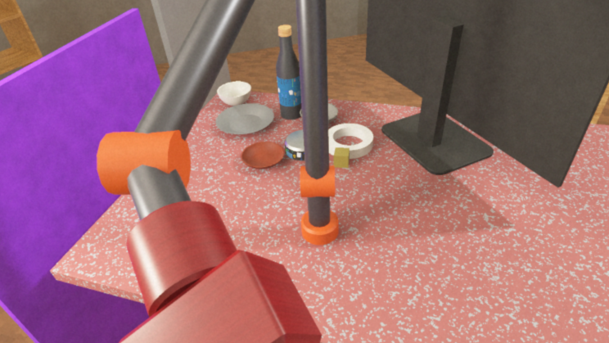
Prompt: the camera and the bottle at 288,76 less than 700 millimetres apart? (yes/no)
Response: No.

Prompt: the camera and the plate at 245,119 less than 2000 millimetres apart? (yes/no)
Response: Yes.

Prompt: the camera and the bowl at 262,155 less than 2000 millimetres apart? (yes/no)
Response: Yes.

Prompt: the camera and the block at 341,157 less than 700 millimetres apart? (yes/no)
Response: No.

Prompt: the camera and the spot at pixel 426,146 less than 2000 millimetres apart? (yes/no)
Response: Yes.

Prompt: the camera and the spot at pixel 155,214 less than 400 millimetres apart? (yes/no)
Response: Yes.

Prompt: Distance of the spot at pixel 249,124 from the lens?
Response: About 1067 millimetres.

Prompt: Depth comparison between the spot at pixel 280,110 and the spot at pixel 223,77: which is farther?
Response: The spot at pixel 223,77.

